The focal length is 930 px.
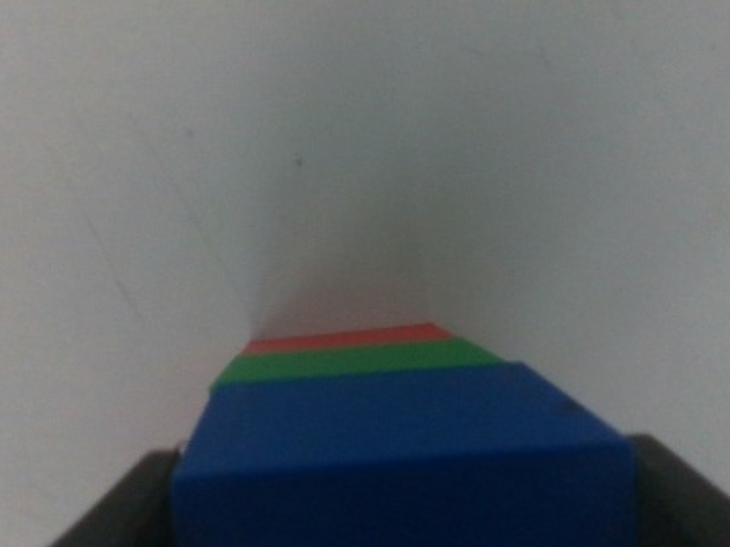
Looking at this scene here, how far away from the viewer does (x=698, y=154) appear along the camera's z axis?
0.24 m

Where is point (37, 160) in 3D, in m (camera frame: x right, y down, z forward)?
(-0.081, -0.028, 0.232)

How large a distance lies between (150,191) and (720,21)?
0.15 m

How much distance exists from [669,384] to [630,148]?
6.2cm

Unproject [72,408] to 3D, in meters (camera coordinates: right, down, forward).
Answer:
(-0.073, 0.034, 0.233)

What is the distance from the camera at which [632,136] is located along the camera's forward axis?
0.784ft

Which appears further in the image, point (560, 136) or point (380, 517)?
point (560, 136)

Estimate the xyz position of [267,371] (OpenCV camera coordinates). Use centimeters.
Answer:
(-1.9, 1.9, 18.1)

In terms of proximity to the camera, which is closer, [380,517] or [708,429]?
[380,517]

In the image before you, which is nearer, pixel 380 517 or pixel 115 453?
pixel 380 517

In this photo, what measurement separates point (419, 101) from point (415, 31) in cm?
1.8

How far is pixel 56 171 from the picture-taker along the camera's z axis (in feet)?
0.76

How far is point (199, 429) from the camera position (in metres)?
0.14

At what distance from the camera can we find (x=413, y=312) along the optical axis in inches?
9.30

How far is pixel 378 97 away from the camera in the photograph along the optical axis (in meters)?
0.24

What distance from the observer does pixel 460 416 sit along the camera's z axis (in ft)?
0.44

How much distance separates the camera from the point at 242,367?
0.625 ft

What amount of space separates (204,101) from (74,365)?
0.07m

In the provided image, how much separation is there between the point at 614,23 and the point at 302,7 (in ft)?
0.26

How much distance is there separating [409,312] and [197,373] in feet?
0.18

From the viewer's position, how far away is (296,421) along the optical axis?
14.0 cm
